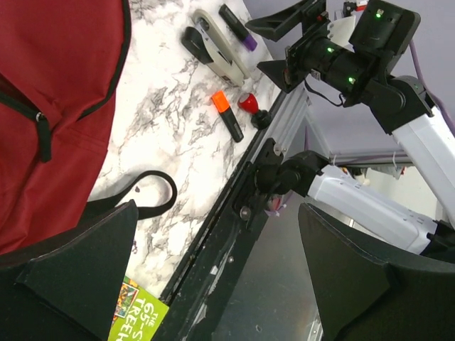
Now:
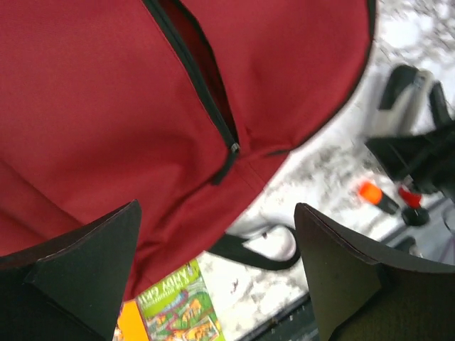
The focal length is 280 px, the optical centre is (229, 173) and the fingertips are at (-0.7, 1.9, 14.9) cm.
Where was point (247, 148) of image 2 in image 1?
[56, 115]
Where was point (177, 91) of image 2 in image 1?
out of view
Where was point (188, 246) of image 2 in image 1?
[54, 228]
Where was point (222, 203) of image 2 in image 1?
[70, 176]
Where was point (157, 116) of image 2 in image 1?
out of view
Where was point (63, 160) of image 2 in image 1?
out of view
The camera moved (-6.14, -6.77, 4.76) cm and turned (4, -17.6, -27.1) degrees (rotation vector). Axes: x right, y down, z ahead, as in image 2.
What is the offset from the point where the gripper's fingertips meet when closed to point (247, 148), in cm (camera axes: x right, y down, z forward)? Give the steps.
Match in image 1: (56, 115)
Lens distortion: small
Corrected for the turn = (56, 115) rotated by (-4, 17.6, 27.1) degrees = (192, 95)
Shift in x = 192 - 247 = -55 px
Pixels from centre = 192 - 229 = -37 px
Depth = (focal length · move right - pixels from centre · move ahead) / shift = (280 · (-6.14) - (-37) · 4.76) / (-55) = (-1719.2 - (-176.12)) / (-55) = -1543.08 / (-55) = 28.1 cm
Right of the camera = (x - centre x) · depth / focal length = (247 - 229) · 28.1 / 280 = 1.8 cm
Down from the camera = (y - centre y) · depth / focal length = (148 - 173) · 28.1 / 280 = -2.5 cm
Offset = (right, down, depth) - fingertips = (1.8, -2.5, 28.1) - (-0.7, 1.9, 14.9) = (2.5, -4.4, 13.2) cm
If I closed now, would that point be between the fingertips? no
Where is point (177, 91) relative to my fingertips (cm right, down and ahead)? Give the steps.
Match in image 1: out of view, so can't triangulate
Depth ≈ 20.9 cm
Right of the camera = (x - centre x) · depth / focal length = (177 - 229) · 20.9 / 280 = -3.9 cm
Down from the camera = (y - centre y) · depth / focal length = (91 - 173) · 20.9 / 280 = -6.1 cm
Offset = (right, down, depth) - fingertips = (-3.9, -6.1, 20.9) - (-0.7, 1.9, 14.9) = (-3.2, -8.0, 6.0) cm
If I closed now, would that point be between the fingertips? no
